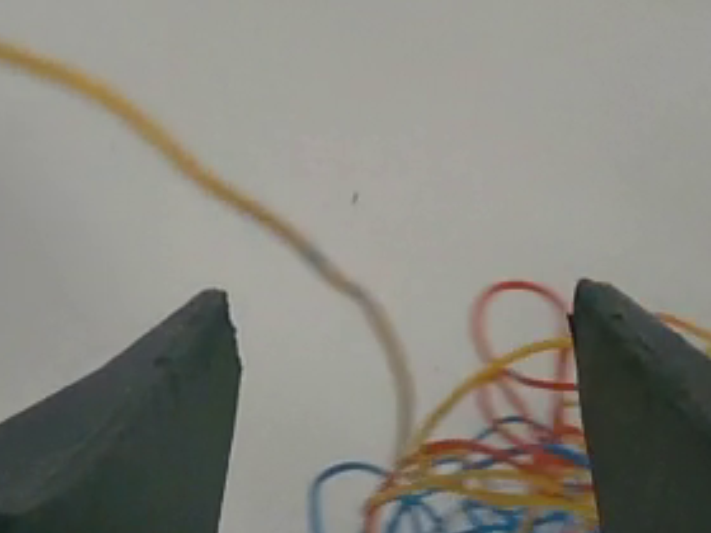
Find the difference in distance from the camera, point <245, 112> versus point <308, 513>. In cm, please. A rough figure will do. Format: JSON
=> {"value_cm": 10}
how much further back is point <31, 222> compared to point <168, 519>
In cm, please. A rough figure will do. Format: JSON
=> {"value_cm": 36}
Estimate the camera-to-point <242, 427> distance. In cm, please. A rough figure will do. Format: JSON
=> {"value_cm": 39}
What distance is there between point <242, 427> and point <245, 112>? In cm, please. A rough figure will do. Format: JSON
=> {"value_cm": 16}
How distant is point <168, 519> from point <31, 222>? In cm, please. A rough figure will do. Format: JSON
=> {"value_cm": 38}
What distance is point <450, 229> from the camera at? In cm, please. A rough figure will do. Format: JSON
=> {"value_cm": 41}
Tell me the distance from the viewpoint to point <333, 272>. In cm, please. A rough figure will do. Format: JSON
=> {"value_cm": 41}
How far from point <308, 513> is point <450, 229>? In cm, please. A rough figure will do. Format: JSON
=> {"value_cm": 13}
